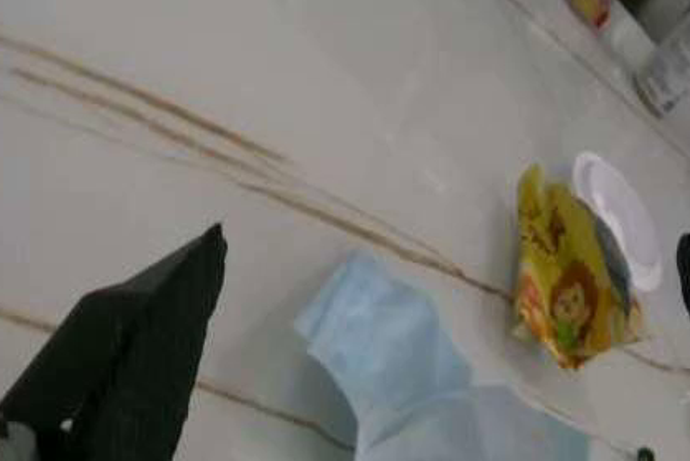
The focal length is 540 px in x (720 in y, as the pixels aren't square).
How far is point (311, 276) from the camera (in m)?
0.228
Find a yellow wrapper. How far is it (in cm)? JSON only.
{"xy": [573, 301], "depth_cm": 29.9}
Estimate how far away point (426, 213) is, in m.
0.292
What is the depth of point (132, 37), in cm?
22.2
